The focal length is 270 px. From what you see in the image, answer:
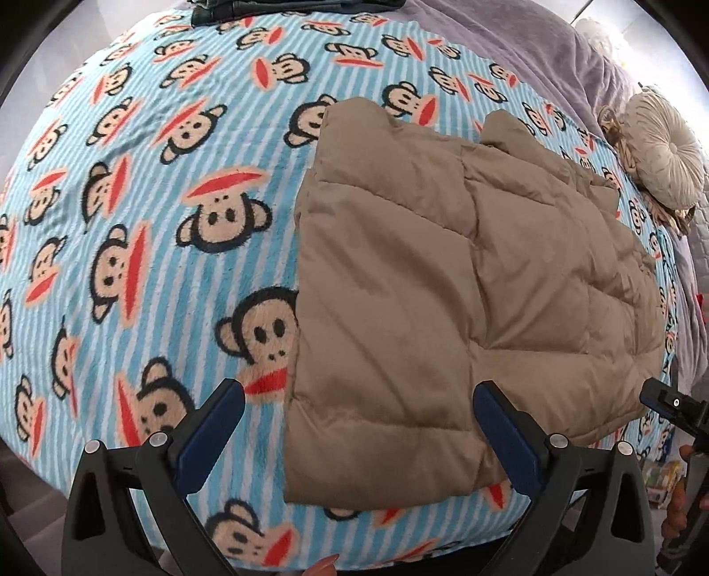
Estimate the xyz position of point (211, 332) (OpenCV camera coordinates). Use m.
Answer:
(-0.099, 0.021, 0.167)

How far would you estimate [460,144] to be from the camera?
0.598 ft

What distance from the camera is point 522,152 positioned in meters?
0.218

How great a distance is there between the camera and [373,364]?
0.118 metres

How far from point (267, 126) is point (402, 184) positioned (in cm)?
15.5

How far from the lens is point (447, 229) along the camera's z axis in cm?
15.0

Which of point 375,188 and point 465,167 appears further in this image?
point 465,167

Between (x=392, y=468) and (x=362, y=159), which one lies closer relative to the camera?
(x=392, y=468)

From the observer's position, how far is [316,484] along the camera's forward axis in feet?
0.342

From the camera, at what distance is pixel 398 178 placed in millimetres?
143

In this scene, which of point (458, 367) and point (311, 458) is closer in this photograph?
point (311, 458)

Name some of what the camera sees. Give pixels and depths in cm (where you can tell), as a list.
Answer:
- round beige cushion (660, 155)
- tan quilted puffer jacket (465, 283): 14.4 cm
- grey-purple bed cover (531, 40)
- blue striped monkey-print blanket (177, 185): 17.7 cm

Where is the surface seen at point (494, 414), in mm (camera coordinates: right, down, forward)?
(52, 42, 87)

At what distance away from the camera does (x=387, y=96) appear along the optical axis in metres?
0.242

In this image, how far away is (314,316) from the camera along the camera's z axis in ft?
0.397

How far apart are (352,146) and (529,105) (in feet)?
1.618

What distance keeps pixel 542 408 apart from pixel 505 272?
9.4 cm

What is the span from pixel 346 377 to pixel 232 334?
9.9 centimetres
